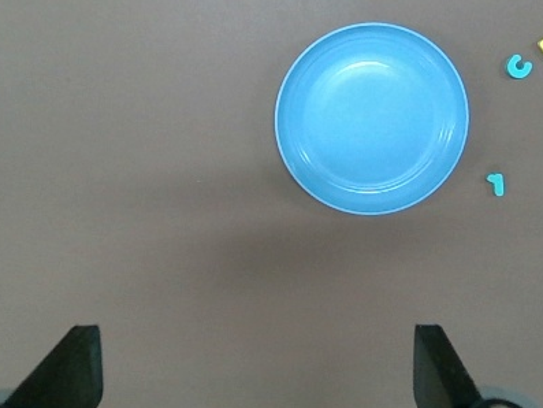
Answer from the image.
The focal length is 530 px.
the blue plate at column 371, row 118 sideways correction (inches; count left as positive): -3.6
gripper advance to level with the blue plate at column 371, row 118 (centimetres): 40.1
